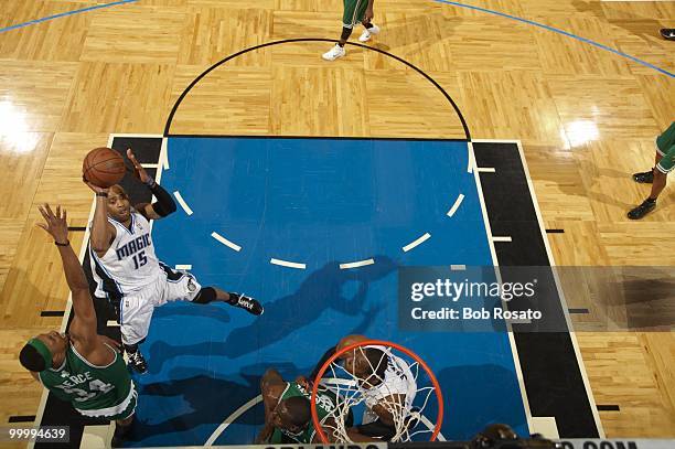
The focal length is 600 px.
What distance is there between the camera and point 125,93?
23.6 ft

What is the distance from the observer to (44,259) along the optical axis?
5770mm

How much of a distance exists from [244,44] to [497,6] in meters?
3.74

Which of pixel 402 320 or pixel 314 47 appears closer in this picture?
pixel 402 320

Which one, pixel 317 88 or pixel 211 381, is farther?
pixel 317 88

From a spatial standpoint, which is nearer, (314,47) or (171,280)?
(171,280)

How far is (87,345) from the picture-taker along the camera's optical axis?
12.5 ft

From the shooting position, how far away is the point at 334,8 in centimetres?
842

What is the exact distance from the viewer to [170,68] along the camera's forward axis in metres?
7.46

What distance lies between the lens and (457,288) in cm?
579

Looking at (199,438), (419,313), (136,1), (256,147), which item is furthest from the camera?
(136,1)

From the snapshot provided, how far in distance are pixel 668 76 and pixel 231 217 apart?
604 cm

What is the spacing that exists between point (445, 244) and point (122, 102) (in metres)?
4.12

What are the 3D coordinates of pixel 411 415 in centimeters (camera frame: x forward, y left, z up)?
(449, -56, -143)

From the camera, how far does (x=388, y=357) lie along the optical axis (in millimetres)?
4453

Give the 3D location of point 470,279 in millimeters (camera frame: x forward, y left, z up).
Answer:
(5859, -1302, -540)

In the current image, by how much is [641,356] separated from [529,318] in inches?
41.0

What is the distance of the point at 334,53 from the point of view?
766cm

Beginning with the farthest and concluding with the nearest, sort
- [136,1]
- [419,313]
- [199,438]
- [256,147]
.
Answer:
[136,1] > [256,147] > [419,313] > [199,438]

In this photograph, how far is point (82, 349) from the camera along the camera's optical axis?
12.4 ft

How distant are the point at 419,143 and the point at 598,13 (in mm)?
3936

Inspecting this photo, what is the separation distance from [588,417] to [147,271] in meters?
3.83

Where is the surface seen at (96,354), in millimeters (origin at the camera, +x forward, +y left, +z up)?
(3867, 1559, -842)
